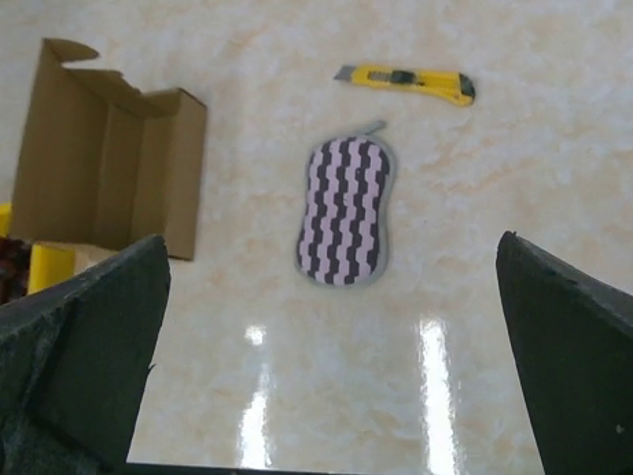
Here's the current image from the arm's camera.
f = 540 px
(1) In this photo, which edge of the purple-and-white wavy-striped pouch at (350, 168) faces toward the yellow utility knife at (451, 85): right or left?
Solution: right
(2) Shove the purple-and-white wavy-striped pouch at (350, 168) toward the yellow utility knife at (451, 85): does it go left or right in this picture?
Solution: right
